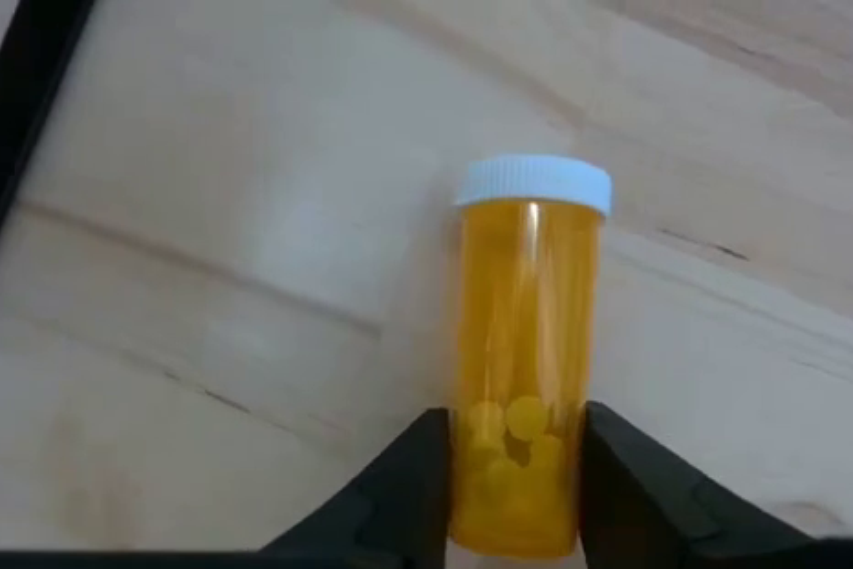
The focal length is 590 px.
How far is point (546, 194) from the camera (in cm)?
9.2
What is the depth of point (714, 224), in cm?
12.3
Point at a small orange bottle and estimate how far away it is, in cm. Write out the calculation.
Position in the image: (531, 366)
Edge pixels: (498, 554), (538, 154)
Size in pixels = √((538 - 498)² + (554 - 154)²) = 402 px
True size ≈ 6.3 cm
Depth = focal length · true size / size in pixels = 590 · 6.3 / 402 = 9.2 cm
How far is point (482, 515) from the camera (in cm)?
9.3
